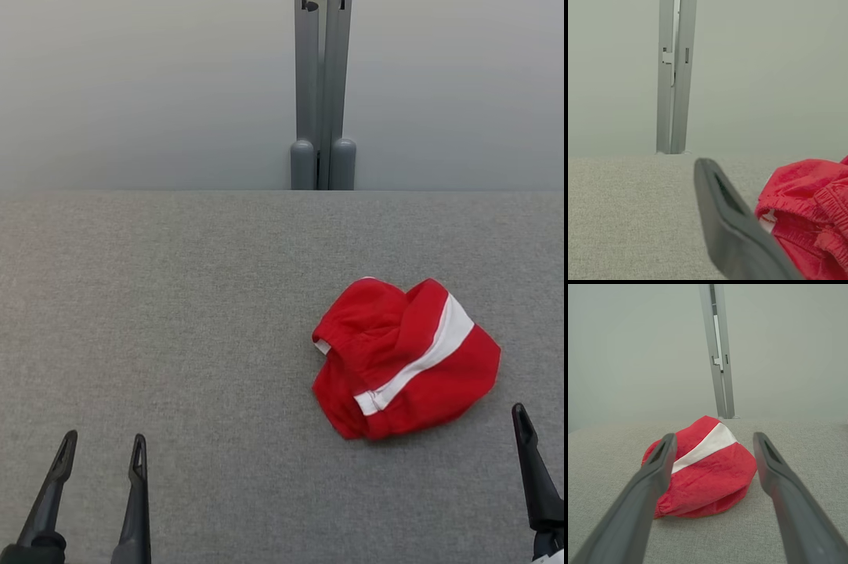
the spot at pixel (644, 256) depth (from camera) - 32.2cm
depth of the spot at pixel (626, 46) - 78.0cm
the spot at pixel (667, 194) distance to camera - 43.1cm
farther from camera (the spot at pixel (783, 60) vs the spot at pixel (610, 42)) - the spot at pixel (783, 60)
